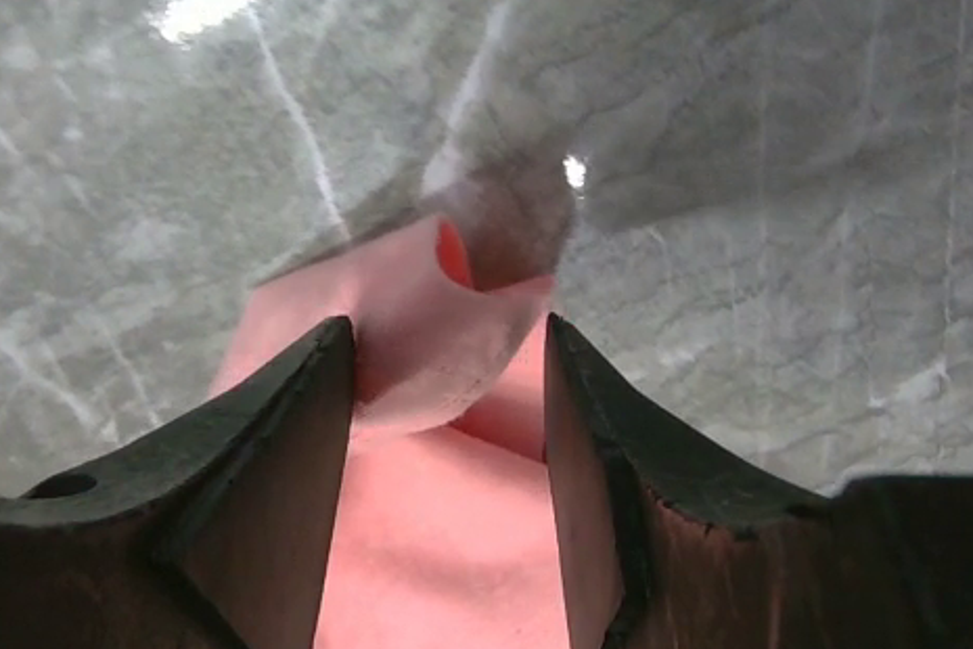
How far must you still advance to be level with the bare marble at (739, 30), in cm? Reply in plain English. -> In the gripper's forward direction, the gap from the tips to the bare marble at (739, 30) measures 3.4 cm.
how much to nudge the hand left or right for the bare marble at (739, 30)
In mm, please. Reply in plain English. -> The side offset from the fingertips to the bare marble at (739, 30) works out to 50 mm right.
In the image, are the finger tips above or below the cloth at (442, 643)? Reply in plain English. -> In the image, the finger tips are above the cloth at (442, 643).
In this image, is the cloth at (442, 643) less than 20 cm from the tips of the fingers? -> Yes
